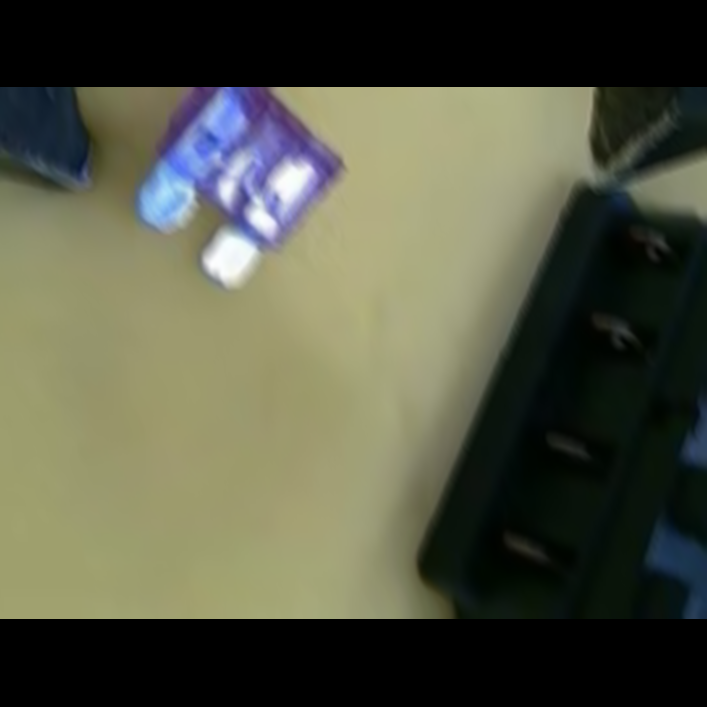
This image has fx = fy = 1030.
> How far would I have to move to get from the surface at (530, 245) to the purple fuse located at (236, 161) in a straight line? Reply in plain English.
In the real scene, the surface at (530, 245) and the purple fuse located at (236, 161) are separated by 5.8 centimetres, point to point.
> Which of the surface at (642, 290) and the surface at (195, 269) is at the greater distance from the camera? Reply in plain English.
Comparing the surface at (642, 290) with the surface at (195, 269), the object at greater depth is the surface at (642, 290).
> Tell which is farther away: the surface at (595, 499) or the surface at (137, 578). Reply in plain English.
For the surface at (595, 499) versus the surface at (137, 578), the deeper object is the surface at (595, 499).
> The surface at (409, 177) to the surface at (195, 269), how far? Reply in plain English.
The actual distance between the surface at (409, 177) and the surface at (195, 269) is close to 3.4 centimetres.
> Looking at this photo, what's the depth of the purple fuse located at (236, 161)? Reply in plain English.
The z-distance from the camera to the purple fuse located at (236, 161) is 10.3 centimetres.
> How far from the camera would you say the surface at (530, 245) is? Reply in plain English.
Measured from the camera, the surface at (530, 245) is 14.7 centimetres away.
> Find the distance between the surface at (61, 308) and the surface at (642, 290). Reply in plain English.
Between the surface at (61, 308) and the surface at (642, 290), the distance is 8.4 centimetres.
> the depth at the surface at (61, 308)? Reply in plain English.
Seen from the camera, the surface at (61, 308) lies at a depth of 9.6 centimetres.
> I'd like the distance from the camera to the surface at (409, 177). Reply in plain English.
The distance between the camera and the surface at (409, 177) comes out to 12.7 centimetres.
